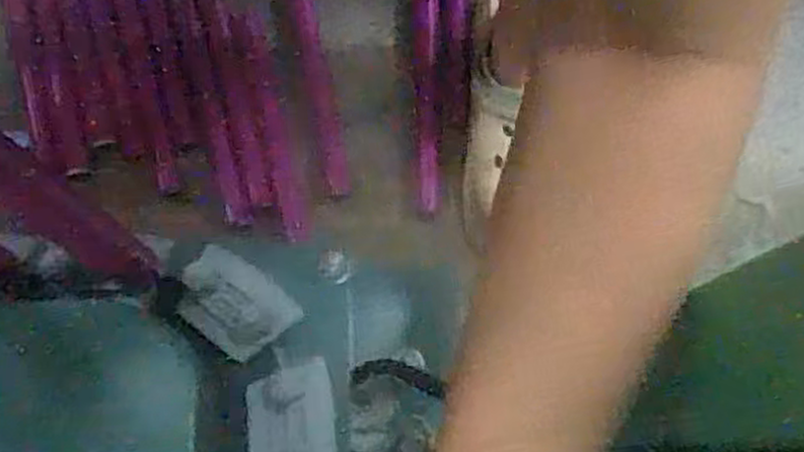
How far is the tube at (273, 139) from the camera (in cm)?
61.7
